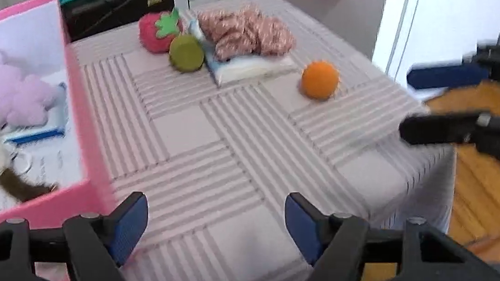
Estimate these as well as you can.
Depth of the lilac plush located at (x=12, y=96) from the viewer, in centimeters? Roughly 31.5 centimeters from the viewpoint.
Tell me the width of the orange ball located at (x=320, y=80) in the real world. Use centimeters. That'd be about 4.3 centimeters.
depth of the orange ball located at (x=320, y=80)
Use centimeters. Around 34.7 centimeters.
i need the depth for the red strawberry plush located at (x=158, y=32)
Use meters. The depth is 0.410 meters.
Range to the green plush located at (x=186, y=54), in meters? 0.386 meters or so.
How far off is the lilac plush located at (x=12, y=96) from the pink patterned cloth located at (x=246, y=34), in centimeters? It's about 26.1 centimeters.
